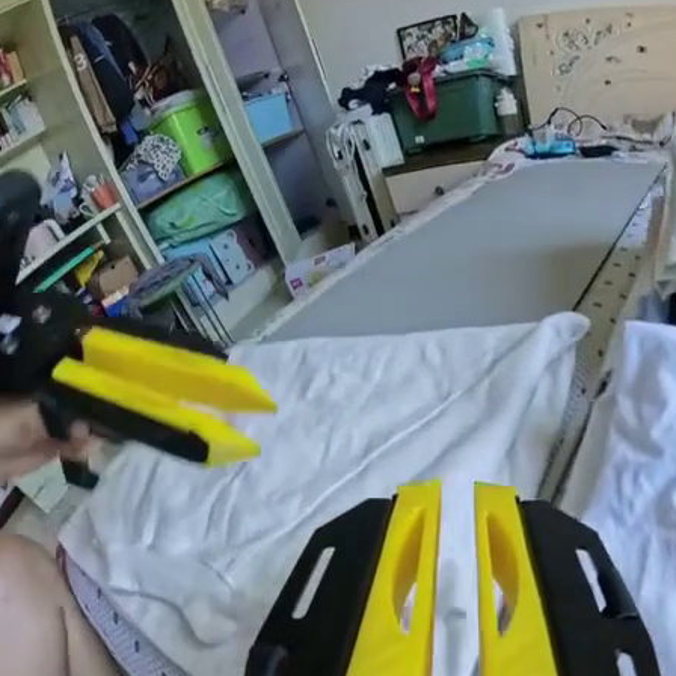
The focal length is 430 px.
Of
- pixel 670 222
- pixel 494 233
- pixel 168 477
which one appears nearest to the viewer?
pixel 670 222

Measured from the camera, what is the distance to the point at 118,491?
549 mm

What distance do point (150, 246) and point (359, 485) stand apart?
244.5 cm

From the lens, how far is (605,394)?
271 mm

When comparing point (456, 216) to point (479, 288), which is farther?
point (456, 216)

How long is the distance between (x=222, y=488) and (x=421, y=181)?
1.945 metres

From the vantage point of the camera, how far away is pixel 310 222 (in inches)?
133.23

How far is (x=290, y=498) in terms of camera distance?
386 millimetres

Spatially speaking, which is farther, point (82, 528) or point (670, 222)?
point (82, 528)

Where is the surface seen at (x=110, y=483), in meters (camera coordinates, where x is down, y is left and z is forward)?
(0.176, 0.337, 0.574)

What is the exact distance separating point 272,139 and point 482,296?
2792 mm

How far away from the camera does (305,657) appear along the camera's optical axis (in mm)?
62

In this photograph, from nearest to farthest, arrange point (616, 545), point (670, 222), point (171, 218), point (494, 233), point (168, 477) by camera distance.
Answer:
point (616, 545) → point (670, 222) → point (168, 477) → point (494, 233) → point (171, 218)

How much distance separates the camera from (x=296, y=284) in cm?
255.5

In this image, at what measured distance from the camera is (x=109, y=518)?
508 mm

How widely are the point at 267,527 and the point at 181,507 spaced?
5.56 inches

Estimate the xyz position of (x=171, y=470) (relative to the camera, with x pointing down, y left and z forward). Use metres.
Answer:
(0.150, 0.219, 0.528)

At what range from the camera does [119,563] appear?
42.4 centimetres

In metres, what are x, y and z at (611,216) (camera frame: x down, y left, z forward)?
(-0.288, -0.517, 0.770)

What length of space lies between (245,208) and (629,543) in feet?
9.556

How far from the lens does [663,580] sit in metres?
0.164

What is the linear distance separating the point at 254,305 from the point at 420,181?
131.0cm

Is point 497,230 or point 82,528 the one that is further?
point 497,230
